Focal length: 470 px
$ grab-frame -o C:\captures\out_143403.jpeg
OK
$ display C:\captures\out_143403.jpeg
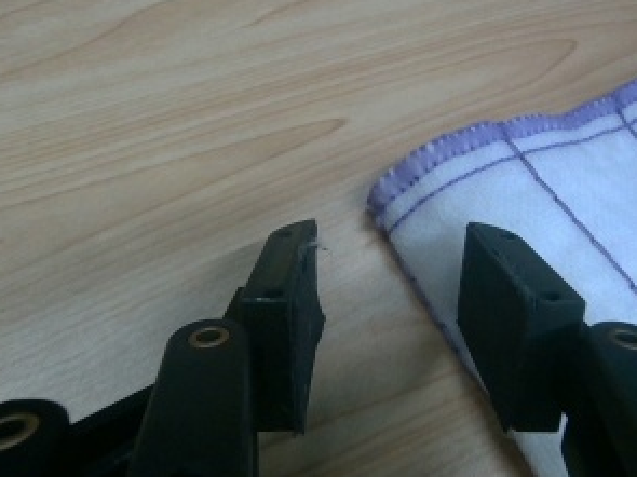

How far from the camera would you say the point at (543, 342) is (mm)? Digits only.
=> 68
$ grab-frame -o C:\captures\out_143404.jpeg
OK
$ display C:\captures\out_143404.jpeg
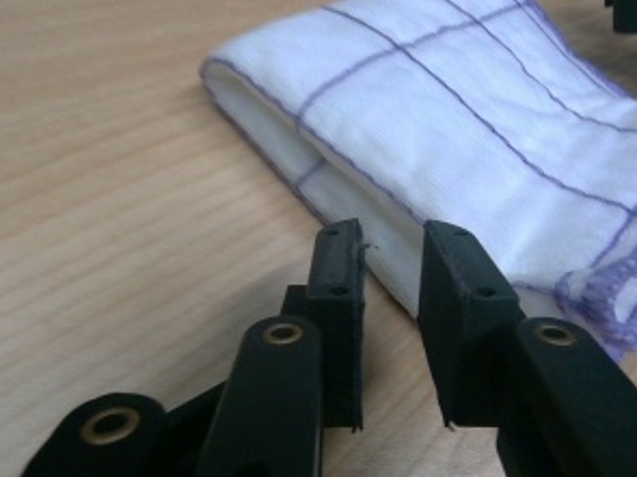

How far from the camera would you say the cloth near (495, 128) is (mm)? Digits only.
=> 137
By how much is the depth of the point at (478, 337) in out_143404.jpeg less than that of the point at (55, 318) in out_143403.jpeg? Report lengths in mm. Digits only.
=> 32
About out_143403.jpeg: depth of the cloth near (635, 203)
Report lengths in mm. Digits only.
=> 111
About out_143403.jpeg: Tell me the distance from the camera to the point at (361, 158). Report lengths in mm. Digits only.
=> 132
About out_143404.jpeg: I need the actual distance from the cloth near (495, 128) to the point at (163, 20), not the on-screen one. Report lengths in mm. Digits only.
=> 125
